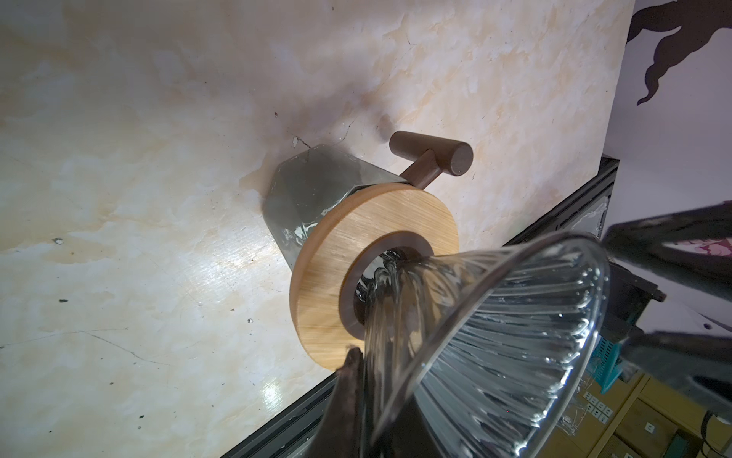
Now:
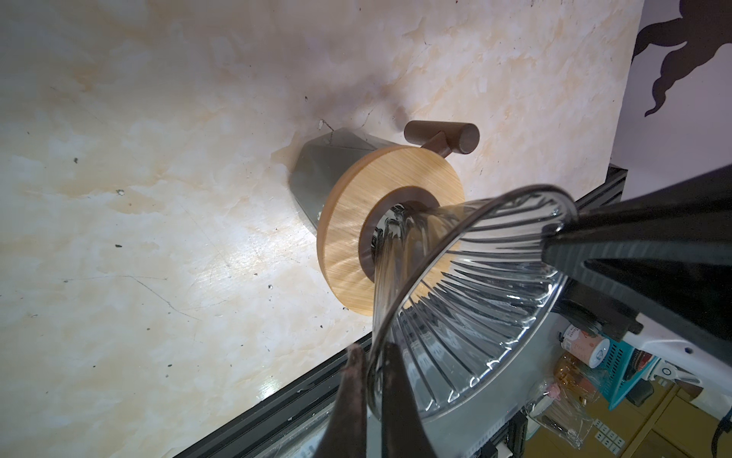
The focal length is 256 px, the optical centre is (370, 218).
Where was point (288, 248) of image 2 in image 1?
[267, 278]
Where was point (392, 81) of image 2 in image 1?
[374, 88]
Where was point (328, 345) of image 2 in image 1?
[319, 370]
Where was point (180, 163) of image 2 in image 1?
[129, 201]
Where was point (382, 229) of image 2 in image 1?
[369, 279]
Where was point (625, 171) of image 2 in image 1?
[616, 161]
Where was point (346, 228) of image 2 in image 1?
[324, 289]
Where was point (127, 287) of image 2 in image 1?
[79, 344]
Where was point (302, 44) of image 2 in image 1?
[266, 53]
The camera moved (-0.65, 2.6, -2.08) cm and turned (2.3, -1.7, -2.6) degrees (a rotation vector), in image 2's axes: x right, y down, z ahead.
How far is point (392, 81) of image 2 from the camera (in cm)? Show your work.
In image 1: (374, 88)
Lens distortion: small, but non-square pixels can throw off triangulation
Depth by eye ≈ 23.3 cm
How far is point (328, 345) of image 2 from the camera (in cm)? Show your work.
In image 1: (319, 370)
Lens distortion: small, but non-square pixels can throw off triangulation
Depth by eye ≈ 29.3 cm
